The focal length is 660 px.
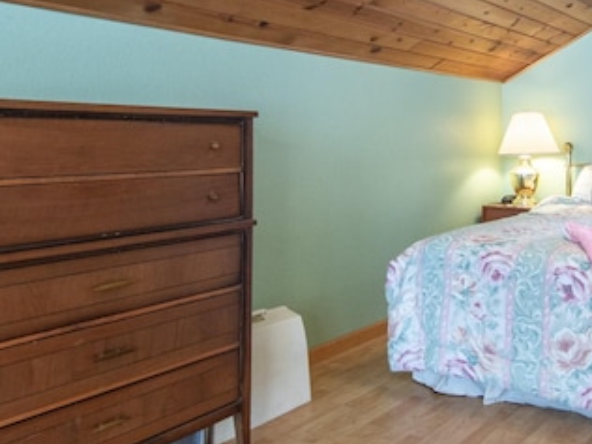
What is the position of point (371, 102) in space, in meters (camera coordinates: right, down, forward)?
(0.40, -0.63, 3.42)

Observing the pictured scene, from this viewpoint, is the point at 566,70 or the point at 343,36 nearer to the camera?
the point at 343,36

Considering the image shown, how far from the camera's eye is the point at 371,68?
3.40m

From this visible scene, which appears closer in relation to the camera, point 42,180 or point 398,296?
point 42,180

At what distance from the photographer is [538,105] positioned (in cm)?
430

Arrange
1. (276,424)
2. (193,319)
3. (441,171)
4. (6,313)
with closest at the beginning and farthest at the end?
(6,313), (193,319), (276,424), (441,171)

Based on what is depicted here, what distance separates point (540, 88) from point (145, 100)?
9.48ft

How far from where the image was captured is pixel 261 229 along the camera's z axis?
2.91 m

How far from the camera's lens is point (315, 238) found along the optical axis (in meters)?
3.17

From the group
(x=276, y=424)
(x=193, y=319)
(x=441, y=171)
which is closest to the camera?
(x=193, y=319)

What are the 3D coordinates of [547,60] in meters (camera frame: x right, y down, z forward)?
(1.70, -1.09, 4.22)

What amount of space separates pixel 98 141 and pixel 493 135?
3.28m

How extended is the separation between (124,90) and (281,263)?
1.03 metres

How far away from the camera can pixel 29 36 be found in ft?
7.08

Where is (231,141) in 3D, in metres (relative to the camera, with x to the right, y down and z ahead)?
(-0.19, -0.25, 2.11)

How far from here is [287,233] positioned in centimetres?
302

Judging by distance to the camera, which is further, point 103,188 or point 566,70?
point 566,70

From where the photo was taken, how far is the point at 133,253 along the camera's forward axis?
6.24 ft

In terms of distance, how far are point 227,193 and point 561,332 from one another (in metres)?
1.27

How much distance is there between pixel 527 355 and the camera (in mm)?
2414

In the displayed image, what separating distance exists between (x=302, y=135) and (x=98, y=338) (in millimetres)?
1498

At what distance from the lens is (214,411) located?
216 centimetres

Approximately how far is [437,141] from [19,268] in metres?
2.73
